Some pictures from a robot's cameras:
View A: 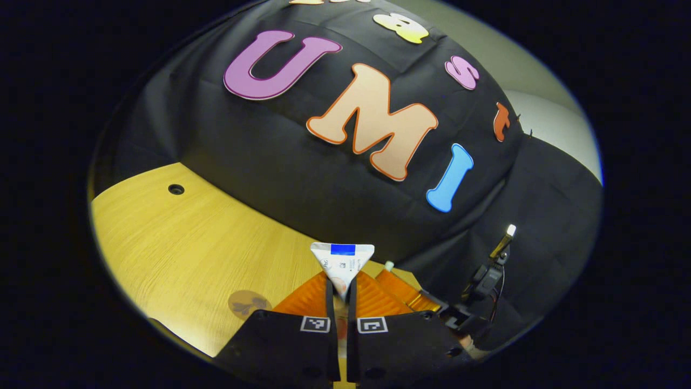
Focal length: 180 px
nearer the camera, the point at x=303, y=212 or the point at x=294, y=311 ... The point at x=294, y=311.
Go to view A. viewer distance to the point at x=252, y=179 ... 44.7 cm.
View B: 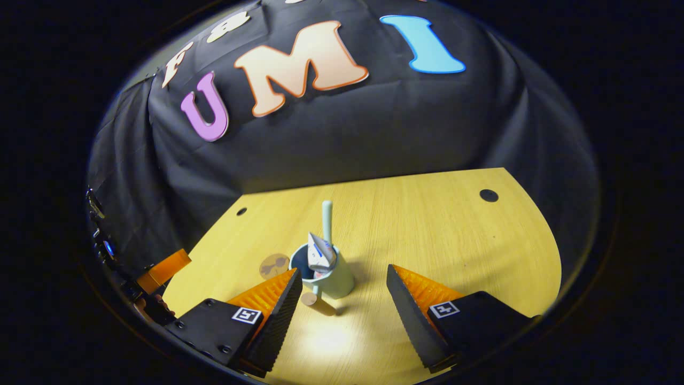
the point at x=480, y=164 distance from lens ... 41.5 cm.
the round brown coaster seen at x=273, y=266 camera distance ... 32.3 cm.
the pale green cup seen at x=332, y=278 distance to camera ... 18.6 cm.
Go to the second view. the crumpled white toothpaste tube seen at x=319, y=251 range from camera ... 17.8 cm.
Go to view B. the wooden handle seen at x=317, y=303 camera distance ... 15.5 cm.
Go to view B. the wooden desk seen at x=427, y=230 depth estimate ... 28.8 cm.
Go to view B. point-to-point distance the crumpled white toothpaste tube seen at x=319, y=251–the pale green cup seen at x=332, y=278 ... 4.7 cm.
